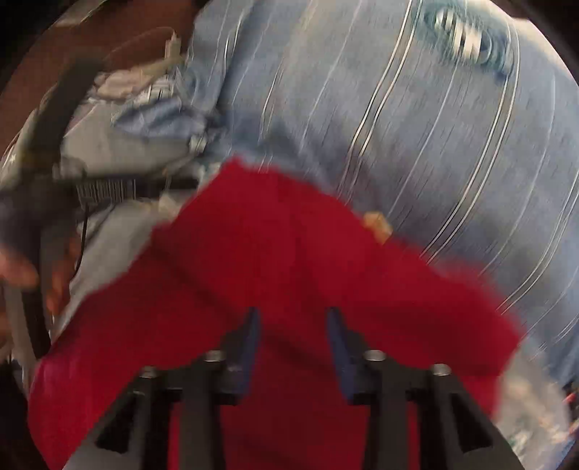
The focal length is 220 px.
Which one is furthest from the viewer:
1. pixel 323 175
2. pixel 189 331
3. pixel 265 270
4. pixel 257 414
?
pixel 323 175

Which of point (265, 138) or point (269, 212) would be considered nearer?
point (269, 212)

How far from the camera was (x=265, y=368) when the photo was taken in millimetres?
144

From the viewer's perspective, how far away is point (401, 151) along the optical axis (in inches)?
8.67

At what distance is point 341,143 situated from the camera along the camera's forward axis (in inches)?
9.91

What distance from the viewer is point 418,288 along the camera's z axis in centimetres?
21.8

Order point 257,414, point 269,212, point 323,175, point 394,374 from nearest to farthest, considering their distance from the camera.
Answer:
point 394,374 < point 257,414 < point 269,212 < point 323,175

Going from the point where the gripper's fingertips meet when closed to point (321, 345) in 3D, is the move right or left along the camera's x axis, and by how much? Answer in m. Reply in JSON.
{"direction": "right", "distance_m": 0.022}

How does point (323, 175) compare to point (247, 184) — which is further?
point (323, 175)

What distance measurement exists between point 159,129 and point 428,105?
0.40 metres

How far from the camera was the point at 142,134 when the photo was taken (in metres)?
0.27

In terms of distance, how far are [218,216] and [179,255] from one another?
54 mm

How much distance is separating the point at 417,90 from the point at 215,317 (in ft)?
1.06

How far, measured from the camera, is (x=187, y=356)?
0.14 metres

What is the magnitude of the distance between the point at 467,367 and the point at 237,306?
0.752 feet

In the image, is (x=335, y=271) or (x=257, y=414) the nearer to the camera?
(x=257, y=414)

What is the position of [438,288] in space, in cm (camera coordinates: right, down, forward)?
(17.5, 3.9, 22.2)

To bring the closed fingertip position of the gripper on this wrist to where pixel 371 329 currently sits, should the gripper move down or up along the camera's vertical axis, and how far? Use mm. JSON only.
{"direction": "down", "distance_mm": 28}

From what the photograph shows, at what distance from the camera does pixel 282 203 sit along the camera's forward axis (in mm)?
250

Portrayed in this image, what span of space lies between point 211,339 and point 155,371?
0.09 m

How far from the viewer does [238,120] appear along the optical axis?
31.3 centimetres

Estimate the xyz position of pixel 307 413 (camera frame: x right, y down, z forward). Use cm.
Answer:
(1.1, 11.0, 12.7)

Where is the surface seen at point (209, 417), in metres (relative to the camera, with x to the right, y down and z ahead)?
(-0.023, 0.046, 0.048)

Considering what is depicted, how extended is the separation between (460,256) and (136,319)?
36.0cm

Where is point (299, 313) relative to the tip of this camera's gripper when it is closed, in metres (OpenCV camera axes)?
(0.006, 0.009, 0.042)

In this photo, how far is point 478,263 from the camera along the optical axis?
0.22m

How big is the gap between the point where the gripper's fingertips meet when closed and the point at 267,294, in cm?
5.0
